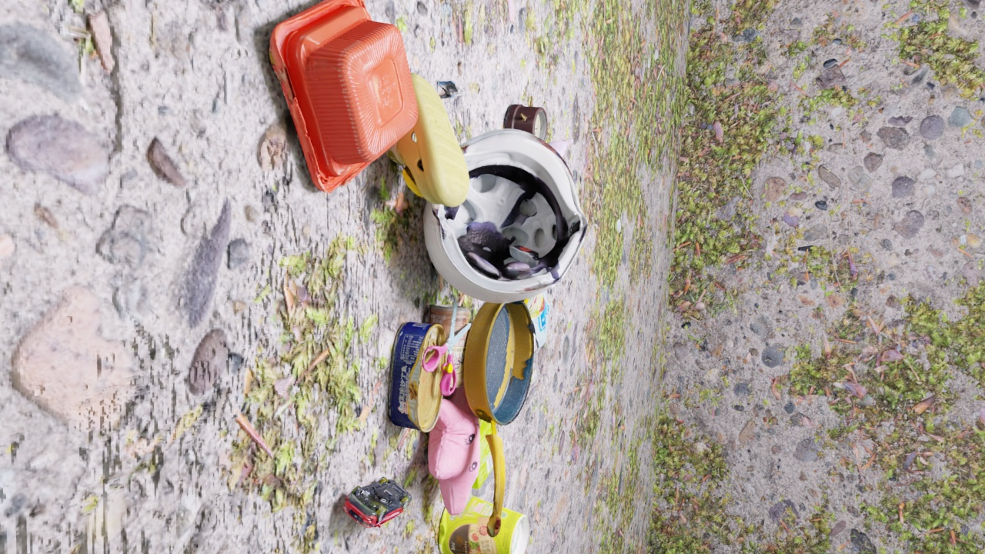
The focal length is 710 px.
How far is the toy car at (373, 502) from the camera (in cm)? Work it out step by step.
Edges: (395, 481), (357, 522)
Physical size parallel to the image plane: about 7.1 cm
Size in pixels = sqrt((395 - 357)^2 + (522 - 481)^2) = 56 px
Distance from the camera = focal length * physical size / size in pixels = 710 * 7.1 / 56 = 90.0 cm
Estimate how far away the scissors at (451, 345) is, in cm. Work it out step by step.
Edges: (455, 304), (443, 395)
Physical size parallel to the image plane: about 12.7 cm
Size in pixels = sqrt((455 - 443)^2 + (395 - 304)^2) = 92 px
Distance from the camera = focal length * physical size / size in pixels = 710 * 12.7 / 92 = 98.0 cm
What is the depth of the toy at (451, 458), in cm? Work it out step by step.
Edges: (456, 389), (455, 515)
Physical size parallel to the image plane: about 19.0 cm
Size in pixels = sqrt((456 - 455)^2 + (515 - 389)^2) = 126 px
Distance from the camera = focal length * physical size / size in pixels = 710 * 19.0 / 126 = 107.1 cm
